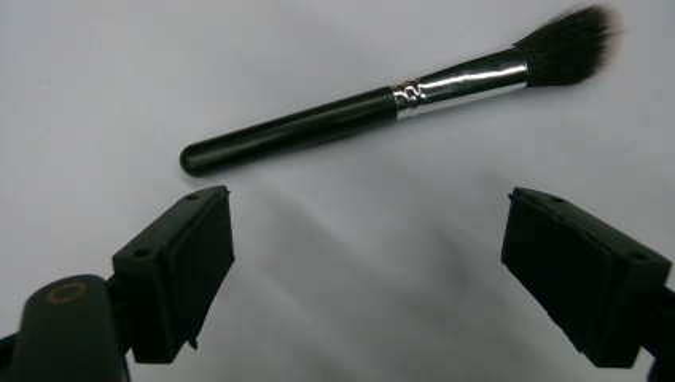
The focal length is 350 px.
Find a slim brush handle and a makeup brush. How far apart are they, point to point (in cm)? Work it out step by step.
Slim brush handle: pixel (351, 115), depth ≈ 11.4 cm
Makeup brush: pixel (556, 58), depth ≈ 11.2 cm
Offset in the image plane ≈ 7.0 cm
Depth offset = 11.4 − 11.2 = 0.2 cm
Distance = √(offset in the image plane² + depth offset²) = √(7.0² + 0.2²) = 7.0 cm
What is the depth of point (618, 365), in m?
0.064
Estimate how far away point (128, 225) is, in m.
0.121
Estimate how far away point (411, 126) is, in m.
0.125
